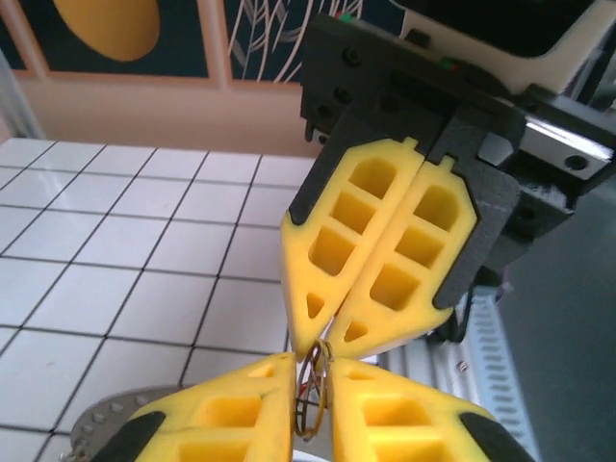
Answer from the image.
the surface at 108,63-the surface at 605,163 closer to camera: The surface at 605,163
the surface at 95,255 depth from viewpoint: 0.506 m
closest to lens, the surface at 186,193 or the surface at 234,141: The surface at 186,193
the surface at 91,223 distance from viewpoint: 0.552 m
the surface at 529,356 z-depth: 0.404 m
